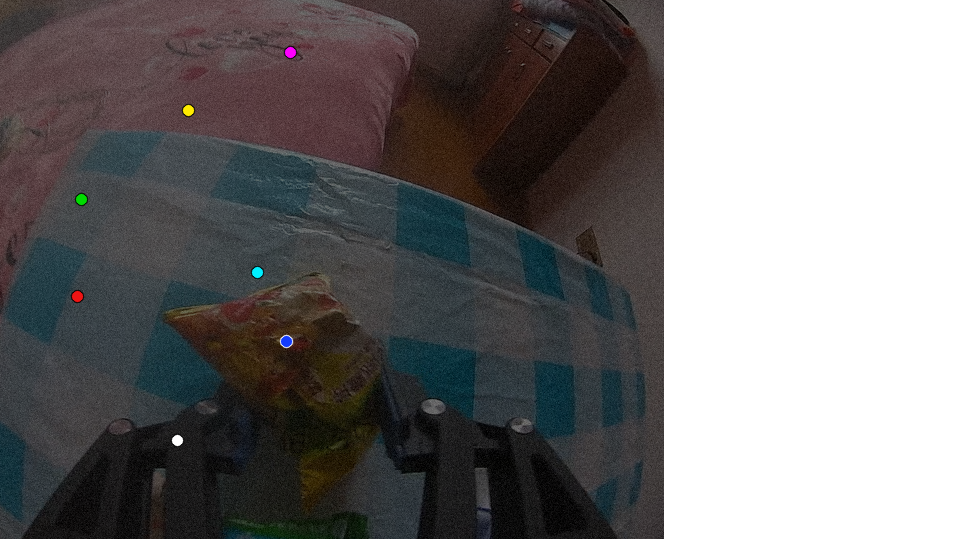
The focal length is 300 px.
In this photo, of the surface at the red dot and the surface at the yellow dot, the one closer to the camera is the surface at the red dot.
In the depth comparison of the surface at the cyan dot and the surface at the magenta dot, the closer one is the surface at the cyan dot.
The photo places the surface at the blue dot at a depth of 8.7 cm.
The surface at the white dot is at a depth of 5.9 cm.
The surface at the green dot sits 13.8 cm from the camera.
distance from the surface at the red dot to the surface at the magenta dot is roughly 55.4 cm
